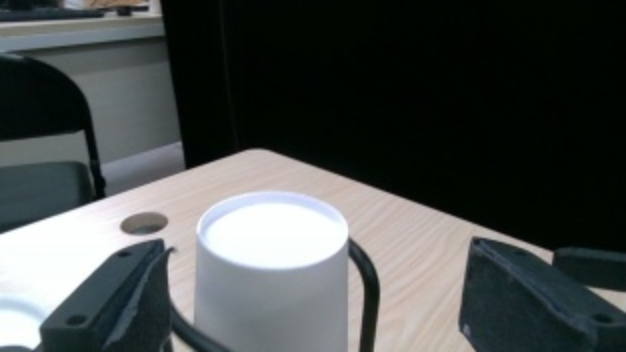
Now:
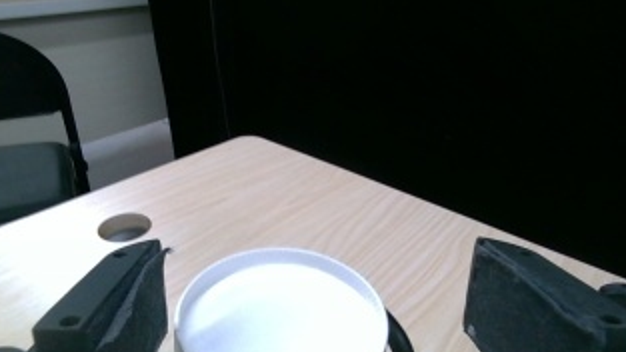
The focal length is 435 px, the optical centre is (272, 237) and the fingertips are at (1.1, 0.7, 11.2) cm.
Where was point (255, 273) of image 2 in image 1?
[255, 209]
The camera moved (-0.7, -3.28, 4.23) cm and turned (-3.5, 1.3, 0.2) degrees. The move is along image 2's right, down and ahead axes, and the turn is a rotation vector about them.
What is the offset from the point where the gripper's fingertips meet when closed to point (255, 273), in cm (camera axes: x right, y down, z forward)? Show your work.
Match in image 1: (255, 209)
Lens distortion: small
Corrected for the turn = (255, 209) rotated by (3.5, -1.3, -0.2) degrees = (245, 182)
Shift in y = 182 - 273 = -91 px
Pixels from centre = 182 - 237 = -55 px
Depth = (focal length × move down - pixels from centre × move ahead) / shift = (435 × (-3.28) - (-55) × 4.23) / (-91) = (-1426.8 - (-232.65)) / (-91) = -1194.15 / (-91) = 13.1 cm
Right of the camera = (x - centre x) × depth / focal length = (255 - 272) × 13.1 / 435 = -0.5 cm
Down from the camera = (y - centre y) × depth / focal length = (273 - 237) × 13.1 / 435 = 1.1 cm
Offset = (right, down, depth) - fingertips = (-0.5, 1.1, 13.1) - (1.1, 0.7, 11.2) = (-1.6, 0.4, 1.9) cm
Is that point where the fingertips would close? no
